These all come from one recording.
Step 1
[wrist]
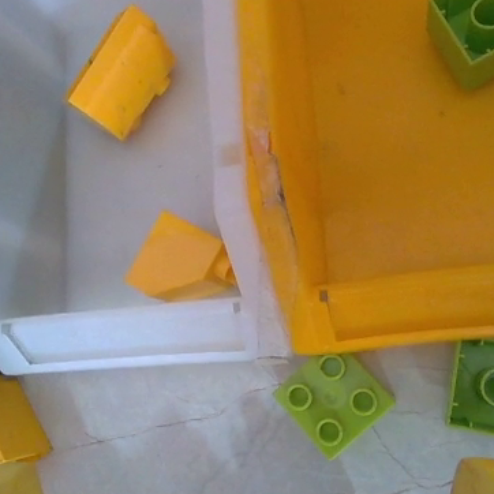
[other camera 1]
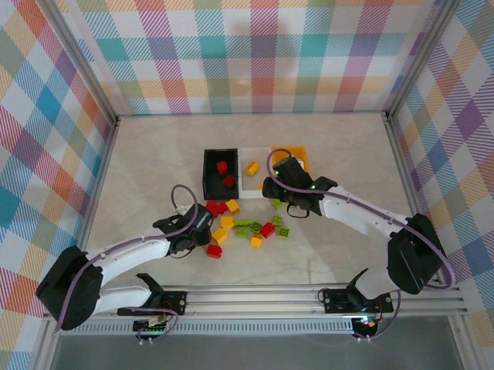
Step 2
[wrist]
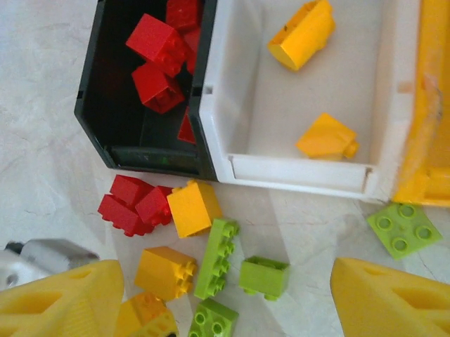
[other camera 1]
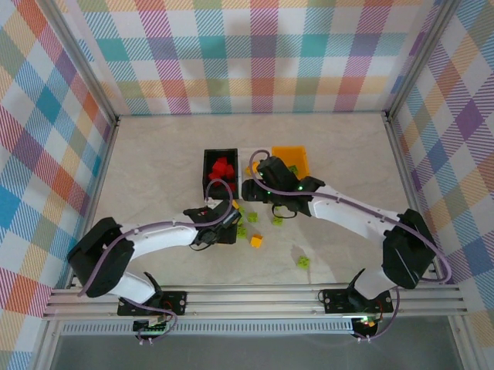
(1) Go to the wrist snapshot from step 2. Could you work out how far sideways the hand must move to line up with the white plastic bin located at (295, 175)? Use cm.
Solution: Best guess: 5.0 cm to the right.
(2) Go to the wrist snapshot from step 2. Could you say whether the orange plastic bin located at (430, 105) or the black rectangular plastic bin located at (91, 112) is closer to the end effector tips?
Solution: That's the orange plastic bin.
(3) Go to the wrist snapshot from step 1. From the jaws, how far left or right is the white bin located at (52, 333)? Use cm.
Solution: Best guess: 7.2 cm to the left.
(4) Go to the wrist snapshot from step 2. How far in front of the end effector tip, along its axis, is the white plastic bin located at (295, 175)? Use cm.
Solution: Roughly 10.5 cm.
